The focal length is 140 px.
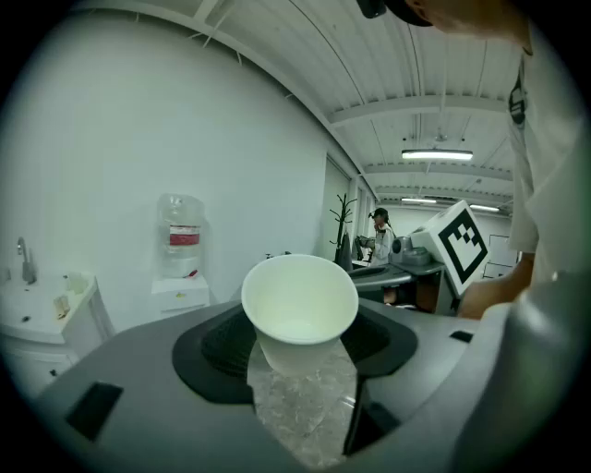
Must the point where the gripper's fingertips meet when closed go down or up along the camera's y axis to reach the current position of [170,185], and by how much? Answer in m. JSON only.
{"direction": "up", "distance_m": 0.363}

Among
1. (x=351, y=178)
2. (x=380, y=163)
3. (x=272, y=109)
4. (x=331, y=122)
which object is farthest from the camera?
(x=351, y=178)

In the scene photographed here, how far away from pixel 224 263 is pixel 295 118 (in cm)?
174.2

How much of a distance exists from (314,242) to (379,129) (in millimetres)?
2057

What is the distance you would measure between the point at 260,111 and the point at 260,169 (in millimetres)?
586

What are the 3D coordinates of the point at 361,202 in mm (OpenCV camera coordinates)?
(1888, -956, 3796)

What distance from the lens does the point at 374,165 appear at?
288.6 cm

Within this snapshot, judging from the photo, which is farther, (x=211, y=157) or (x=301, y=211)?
(x=301, y=211)

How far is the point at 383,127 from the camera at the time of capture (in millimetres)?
1607

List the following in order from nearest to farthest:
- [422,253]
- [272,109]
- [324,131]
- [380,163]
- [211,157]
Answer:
[422,253] → [211,157] → [272,109] → [324,131] → [380,163]

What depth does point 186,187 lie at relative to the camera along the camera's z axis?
73.8 centimetres

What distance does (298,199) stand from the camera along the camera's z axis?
62.69 inches

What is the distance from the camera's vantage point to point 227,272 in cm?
103.2

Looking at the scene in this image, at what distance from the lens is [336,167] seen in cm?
253.9

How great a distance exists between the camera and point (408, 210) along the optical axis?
13.186 ft

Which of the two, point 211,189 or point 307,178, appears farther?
point 307,178

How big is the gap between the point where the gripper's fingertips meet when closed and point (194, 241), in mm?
772

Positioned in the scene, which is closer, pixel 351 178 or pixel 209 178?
pixel 209 178

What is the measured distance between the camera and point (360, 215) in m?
3.83

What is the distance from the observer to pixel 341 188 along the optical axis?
282.9 cm

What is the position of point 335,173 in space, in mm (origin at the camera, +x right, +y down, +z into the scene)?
(765, -1227, 2554)

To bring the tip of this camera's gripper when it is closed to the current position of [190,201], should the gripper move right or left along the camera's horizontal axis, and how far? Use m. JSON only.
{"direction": "left", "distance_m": 0.551}

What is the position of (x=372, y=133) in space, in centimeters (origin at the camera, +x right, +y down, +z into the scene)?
(123.7, -166.7, 180.8)

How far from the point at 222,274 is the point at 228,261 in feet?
0.38

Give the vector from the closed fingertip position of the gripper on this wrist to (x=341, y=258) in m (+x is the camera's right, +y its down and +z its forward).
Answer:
(0.605, 0.261, 1.747)

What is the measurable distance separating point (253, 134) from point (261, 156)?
0.689 ft

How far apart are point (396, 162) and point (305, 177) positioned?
2.45 m
